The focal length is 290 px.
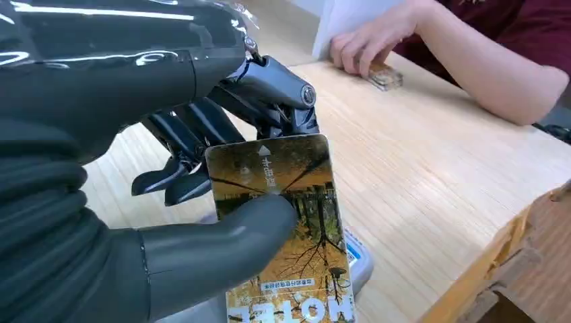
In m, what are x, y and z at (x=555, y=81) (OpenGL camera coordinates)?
(0.326, 0.099, -0.348)

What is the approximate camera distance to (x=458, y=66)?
1.212ft

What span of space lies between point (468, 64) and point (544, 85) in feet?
0.287

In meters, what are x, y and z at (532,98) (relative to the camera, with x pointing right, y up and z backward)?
(0.303, 0.079, -0.352)

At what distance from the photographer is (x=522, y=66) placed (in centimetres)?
34.8

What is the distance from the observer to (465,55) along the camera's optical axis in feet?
1.175

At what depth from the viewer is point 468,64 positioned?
36.2cm

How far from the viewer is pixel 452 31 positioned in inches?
13.89

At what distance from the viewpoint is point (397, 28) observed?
0.371 m

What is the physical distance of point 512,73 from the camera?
34.9 centimetres

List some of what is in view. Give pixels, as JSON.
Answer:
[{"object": "small white-and-blue sensor", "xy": [359, 258]}, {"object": "hotel card", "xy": [311, 233]}]

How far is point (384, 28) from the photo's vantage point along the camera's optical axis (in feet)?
1.231
